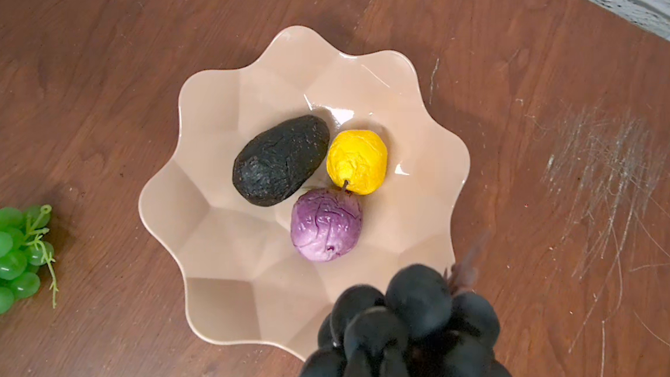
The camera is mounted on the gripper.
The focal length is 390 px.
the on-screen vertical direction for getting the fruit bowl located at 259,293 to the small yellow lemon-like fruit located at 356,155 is up
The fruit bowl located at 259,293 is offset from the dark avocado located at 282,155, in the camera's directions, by 1 inch to the left, 4 inches down and 0 inches forward.
